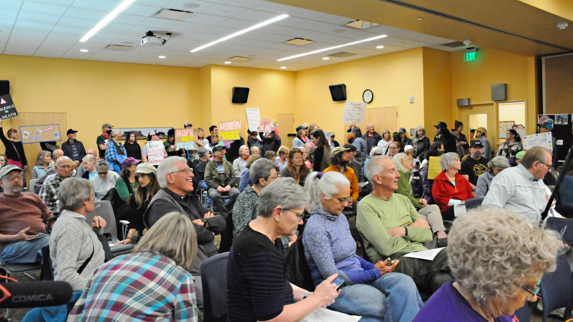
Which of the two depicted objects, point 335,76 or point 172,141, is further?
point 335,76

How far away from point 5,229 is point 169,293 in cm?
277

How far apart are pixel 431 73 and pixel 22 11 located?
9661 millimetres

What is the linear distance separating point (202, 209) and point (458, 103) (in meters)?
10.7

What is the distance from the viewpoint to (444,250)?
2.80 meters

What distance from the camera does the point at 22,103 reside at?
11.1 metres

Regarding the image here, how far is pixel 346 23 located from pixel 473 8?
2.95 m

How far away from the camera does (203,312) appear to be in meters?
2.18

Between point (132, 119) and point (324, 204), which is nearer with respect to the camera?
point (324, 204)

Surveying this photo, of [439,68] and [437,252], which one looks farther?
[439,68]

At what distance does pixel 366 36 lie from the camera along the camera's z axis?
9.85 meters

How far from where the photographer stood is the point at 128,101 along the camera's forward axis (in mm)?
12773

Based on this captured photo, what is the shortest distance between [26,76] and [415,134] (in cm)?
1033

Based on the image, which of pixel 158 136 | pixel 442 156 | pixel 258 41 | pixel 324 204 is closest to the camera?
pixel 324 204

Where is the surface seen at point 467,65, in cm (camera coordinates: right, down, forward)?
(513, -273, 1199)

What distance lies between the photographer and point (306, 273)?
256cm

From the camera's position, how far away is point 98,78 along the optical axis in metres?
12.3

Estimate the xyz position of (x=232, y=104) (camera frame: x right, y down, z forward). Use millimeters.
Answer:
(-1758, -1866, 13859)

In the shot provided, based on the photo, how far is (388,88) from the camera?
40.2 feet

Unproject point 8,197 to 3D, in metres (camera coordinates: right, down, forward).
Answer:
(-2.56, 0.33, 3.88)

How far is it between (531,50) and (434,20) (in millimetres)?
4266

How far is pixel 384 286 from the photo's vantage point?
2.49 meters

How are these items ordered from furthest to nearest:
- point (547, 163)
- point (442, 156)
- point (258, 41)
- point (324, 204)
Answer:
point (258, 41)
point (442, 156)
point (547, 163)
point (324, 204)
